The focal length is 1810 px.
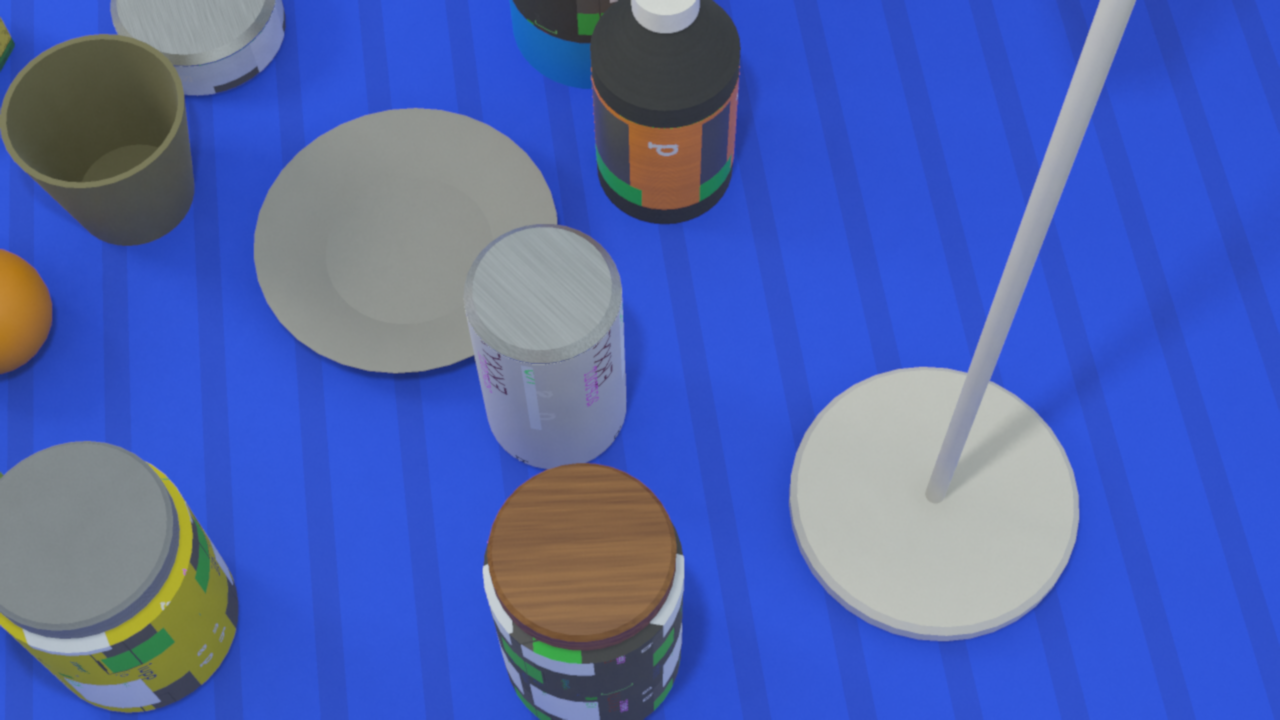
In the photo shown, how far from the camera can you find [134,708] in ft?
2.583

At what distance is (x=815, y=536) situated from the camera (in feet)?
2.678

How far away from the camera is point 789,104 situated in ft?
3.067

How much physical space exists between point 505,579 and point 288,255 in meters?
0.271

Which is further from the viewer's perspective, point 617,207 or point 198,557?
point 617,207

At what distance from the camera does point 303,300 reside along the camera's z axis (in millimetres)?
873

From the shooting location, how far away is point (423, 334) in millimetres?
869

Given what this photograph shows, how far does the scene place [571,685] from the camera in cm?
71.6

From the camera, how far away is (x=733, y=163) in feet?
3.017

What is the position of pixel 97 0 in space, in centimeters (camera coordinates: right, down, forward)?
(-29.0, -19.2, 96.8)

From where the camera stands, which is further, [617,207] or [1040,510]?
[617,207]

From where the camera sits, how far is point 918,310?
0.882 metres

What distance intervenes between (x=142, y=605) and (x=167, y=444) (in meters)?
0.158

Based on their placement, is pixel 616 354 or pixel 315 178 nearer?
pixel 616 354

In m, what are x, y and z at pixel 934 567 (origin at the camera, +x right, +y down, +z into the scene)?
(0.132, 0.093, 0.809)

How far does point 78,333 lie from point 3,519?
7.23 inches

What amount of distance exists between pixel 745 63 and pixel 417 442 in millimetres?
268
